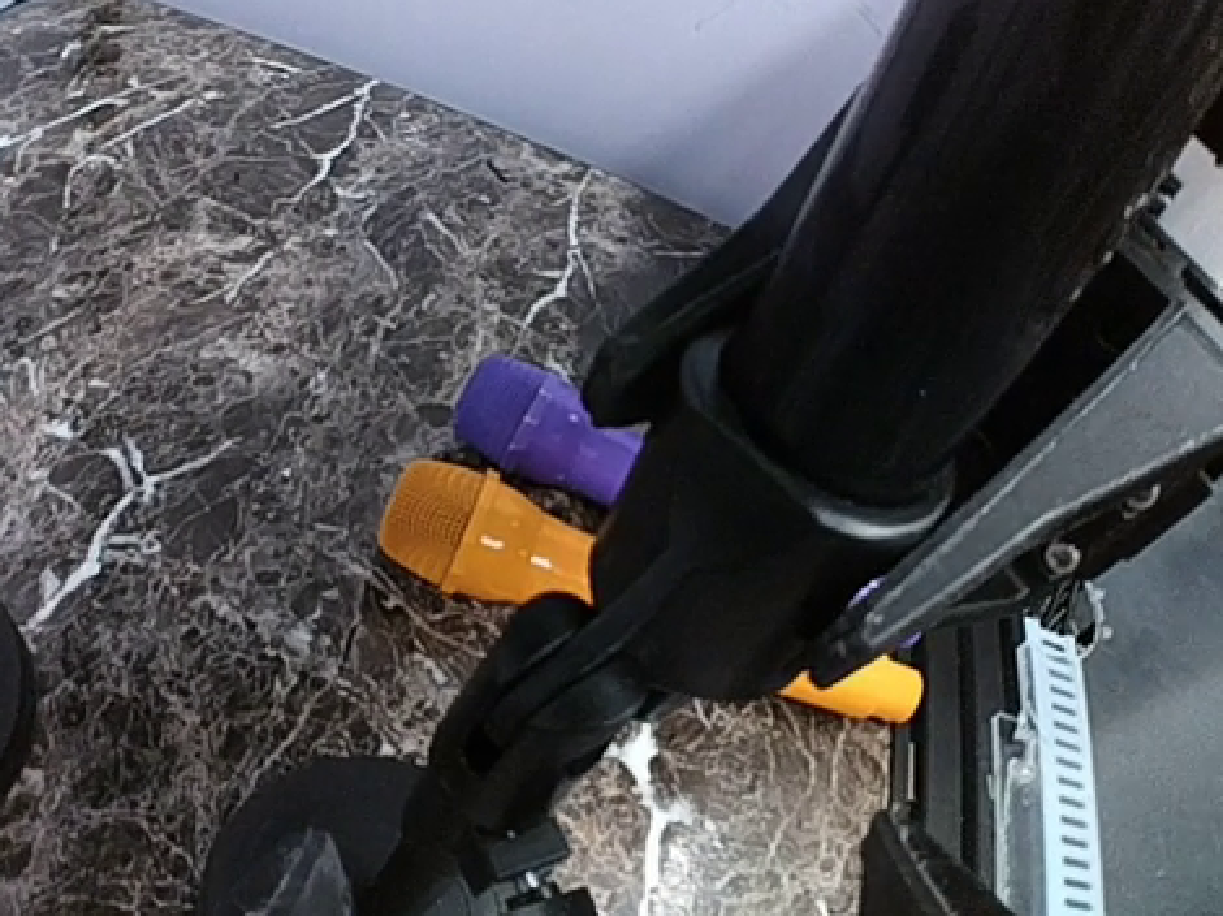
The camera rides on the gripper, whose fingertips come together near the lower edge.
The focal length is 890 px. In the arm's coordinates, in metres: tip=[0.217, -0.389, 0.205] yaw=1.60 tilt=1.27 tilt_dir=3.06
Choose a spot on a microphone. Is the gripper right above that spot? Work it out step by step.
Microphone: pixel (519, 412)
Going straight down, the gripper lands: below the picture
Error right in the picture ≈ 0.020 m
Error up in the picture ≈ 0.236 m
Picture right, in the arm's axes = (cos(yaw), sin(yaw)) = (cos(1.60), sin(1.60)) = (-0.029, 1.000)
Picture up, in the arm's axes = (-sin(yaw), cos(yaw)) = (-1.000, -0.029)
Move = error right × picture right + error up × picture up = 0.020 × (-0.029, 1.000) + 0.236 × (-1.000, -0.029) = (-0.237, 0.013) m
Target = tip + move = (0.217, -0.389) + (-0.237, 0.013) = (-0.020, -0.376) m
Distance to move = √((-0.237)² + 0.013²) = 0.237 m
Lined up (within 0.02 m)? 0.237 ≥ 0.02, so no
